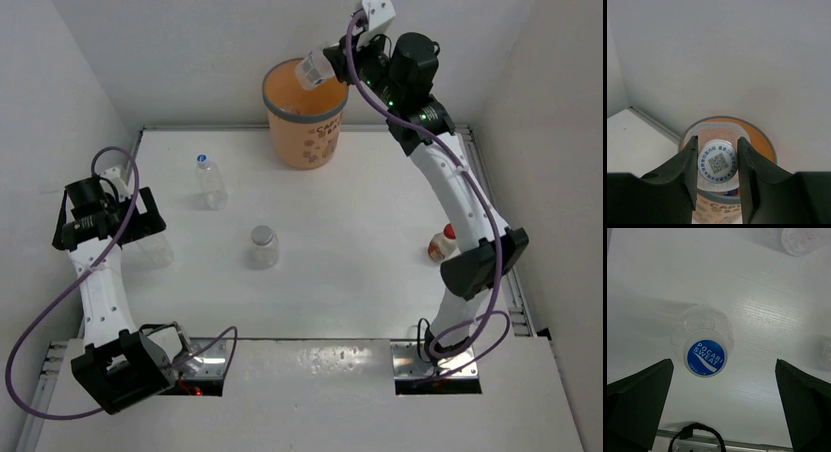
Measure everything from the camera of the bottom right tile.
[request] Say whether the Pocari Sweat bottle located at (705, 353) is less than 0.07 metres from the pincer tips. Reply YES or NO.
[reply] YES
